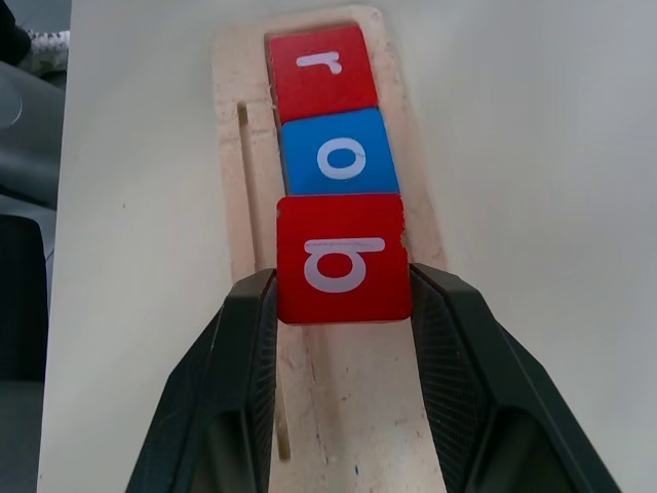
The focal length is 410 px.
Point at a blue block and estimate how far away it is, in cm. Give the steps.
Pixel: (334, 153)
Opposite edges: (284, 165), (389, 149)
Size in the image = √((389 - 284)² + (165 - 149)²) = 106 px
Physical size ≈ 3.2 cm
Depth = focal length · physical size / size in the image = 410 · 3.2 / 106 = 12.4 cm
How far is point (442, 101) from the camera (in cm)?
13.6
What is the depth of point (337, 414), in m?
0.108
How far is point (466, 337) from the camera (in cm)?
6.6
